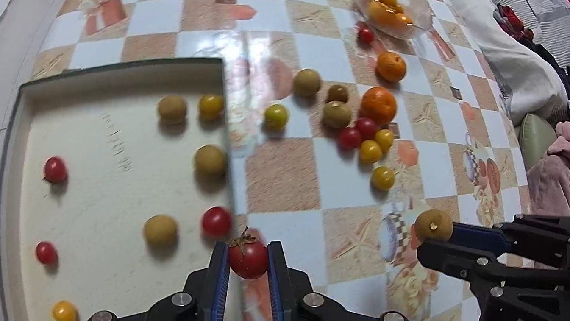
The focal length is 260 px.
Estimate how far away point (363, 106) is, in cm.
22.9
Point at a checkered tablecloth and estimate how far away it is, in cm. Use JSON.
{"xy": [200, 16], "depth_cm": 25.4}
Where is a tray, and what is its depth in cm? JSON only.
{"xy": [118, 66], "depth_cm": 19.2}
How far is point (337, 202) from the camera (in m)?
0.22
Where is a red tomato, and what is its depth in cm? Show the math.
Position in the image: (248, 259)
Opposite edges: (231, 240), (264, 273)
Size in pixels = √((264 - 231)² + (273 - 240)²) = 47 px
Actual size ≈ 2.1 cm
Depth = focal length × actual size / size in pixels = 260 × 2.1 / 47 = 11.6 cm
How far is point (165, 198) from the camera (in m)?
0.20
